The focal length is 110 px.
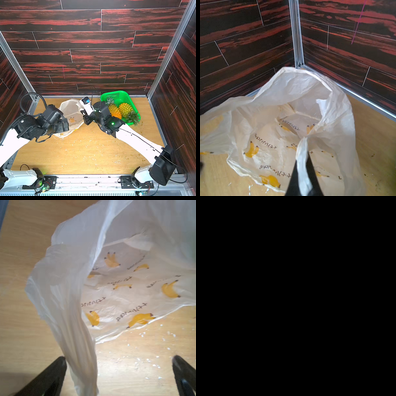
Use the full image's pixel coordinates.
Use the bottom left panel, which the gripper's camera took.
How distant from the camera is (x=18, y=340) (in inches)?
14.65

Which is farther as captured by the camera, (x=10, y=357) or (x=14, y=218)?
(x=14, y=218)

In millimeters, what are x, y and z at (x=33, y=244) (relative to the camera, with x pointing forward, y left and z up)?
(410, 208, 165)

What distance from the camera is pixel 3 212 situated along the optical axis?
1.395 ft

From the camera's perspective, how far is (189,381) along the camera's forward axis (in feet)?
0.208

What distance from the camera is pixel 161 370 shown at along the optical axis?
0.350 m

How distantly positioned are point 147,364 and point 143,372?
0.028 m

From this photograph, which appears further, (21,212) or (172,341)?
(21,212)

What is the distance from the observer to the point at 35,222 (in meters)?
0.420

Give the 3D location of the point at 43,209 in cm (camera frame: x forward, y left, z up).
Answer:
(42.6, 18.4, 28.9)

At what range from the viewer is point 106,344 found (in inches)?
14.39

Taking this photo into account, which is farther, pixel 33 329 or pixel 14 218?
pixel 14 218

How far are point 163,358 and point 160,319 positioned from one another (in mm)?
129

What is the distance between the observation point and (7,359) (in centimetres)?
36.6

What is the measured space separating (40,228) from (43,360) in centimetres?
40.0

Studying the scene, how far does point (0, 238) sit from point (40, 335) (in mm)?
318

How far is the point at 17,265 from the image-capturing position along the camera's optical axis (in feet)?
1.316
